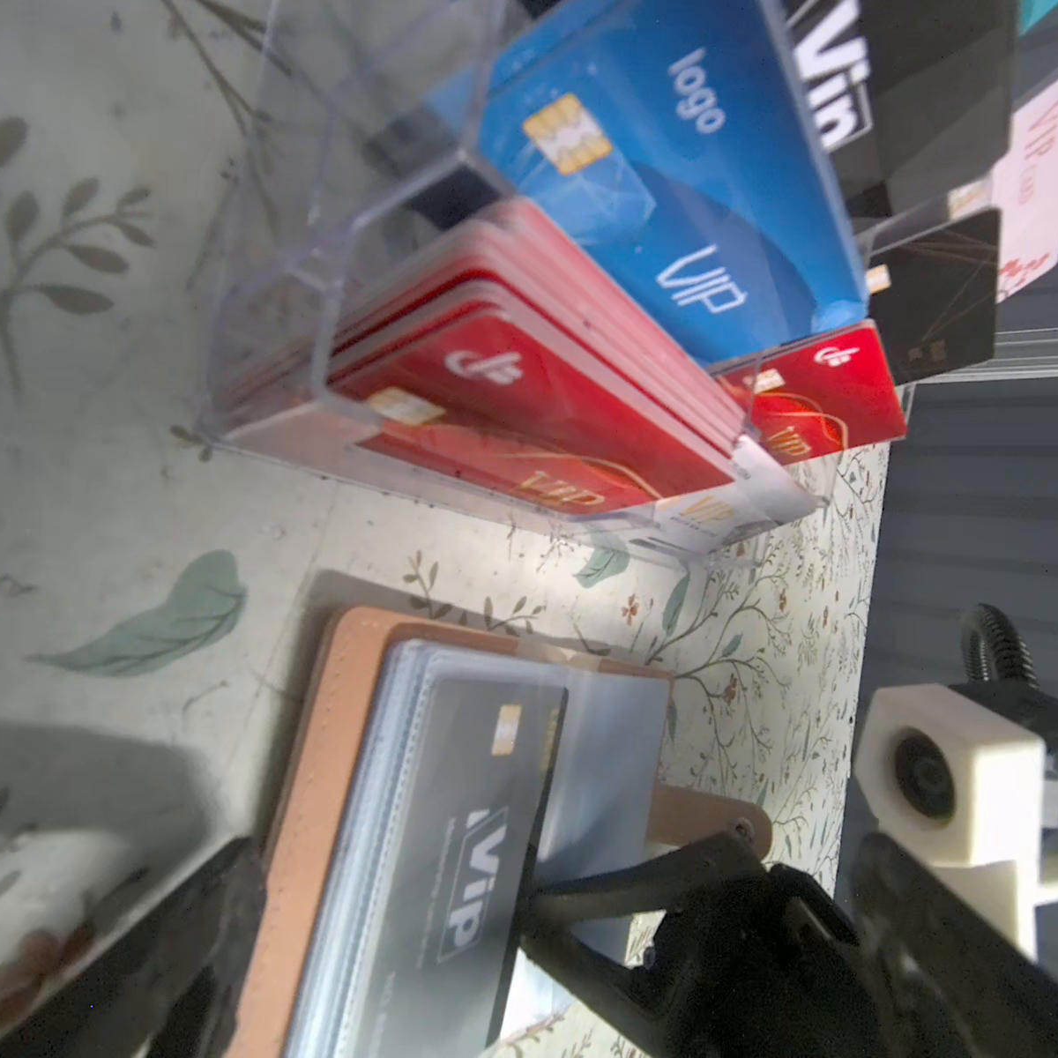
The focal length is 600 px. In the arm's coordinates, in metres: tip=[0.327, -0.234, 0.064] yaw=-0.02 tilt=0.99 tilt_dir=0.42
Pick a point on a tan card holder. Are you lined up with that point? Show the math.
Tan card holder: at (312, 778)
Going straight down, the gripper lands at: (384, 795)
Error right in the picture: about -0.013 m
Error up in the picture: about 0.007 m
Picture right, in the arm's axes = (cos(yaw), sin(yaw)) = (cos(-0.02), sin(-0.02)) = (1.000, -0.020)
Picture up, in the arm's axes = (-sin(yaw), cos(yaw)) = (0.020, 1.000)
Move = error right * picture right + error up * picture up = -0.013 * (1.000, -0.020) + 0.007 * (0.020, 1.000) = (-0.013, 0.007) m
New position = tip + move = (0.327, -0.234) + (-0.013, 0.007) = (0.314, -0.227) m
Distance to move = sqrt((-0.013)^2 + 0.007^2) = 0.015 m
Lined up (within 0.02 m)? 0.015 < 0.02, so yes
